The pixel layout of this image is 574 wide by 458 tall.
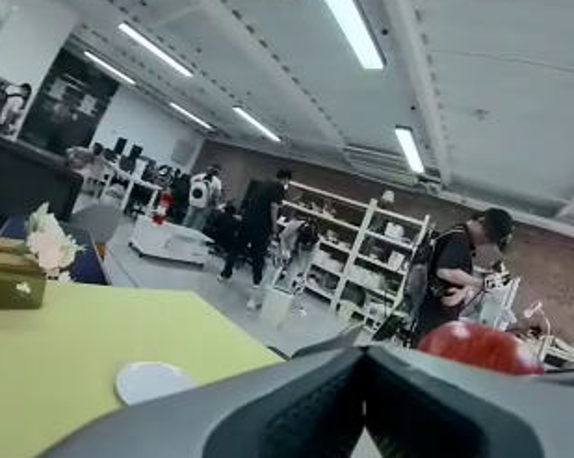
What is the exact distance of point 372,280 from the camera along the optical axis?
14.766 ft

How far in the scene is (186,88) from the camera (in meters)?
4.970

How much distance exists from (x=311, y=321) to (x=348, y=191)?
2.575m

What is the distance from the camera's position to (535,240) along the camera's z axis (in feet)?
11.231

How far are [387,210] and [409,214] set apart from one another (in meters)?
0.436

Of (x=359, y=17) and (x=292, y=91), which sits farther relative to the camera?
(x=292, y=91)

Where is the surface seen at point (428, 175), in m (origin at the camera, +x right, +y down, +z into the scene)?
(2.390, -0.925, 4.323)

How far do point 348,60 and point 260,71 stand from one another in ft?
5.142

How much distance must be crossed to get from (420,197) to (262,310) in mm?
3434

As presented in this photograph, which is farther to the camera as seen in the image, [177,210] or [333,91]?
[177,210]

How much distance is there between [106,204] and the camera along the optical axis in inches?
67.69

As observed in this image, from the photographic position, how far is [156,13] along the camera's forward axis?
324.0cm

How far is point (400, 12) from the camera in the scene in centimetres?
150.4

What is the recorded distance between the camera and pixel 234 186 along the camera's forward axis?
5688mm

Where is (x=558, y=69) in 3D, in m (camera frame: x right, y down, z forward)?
(1.988, -1.228, 1.293)

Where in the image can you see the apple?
(480,349)

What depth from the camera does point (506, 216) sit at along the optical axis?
1362mm

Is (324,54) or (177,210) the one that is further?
(177,210)

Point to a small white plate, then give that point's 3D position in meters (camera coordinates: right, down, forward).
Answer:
[151,381], at (-0.261, 0.281, 0.492)
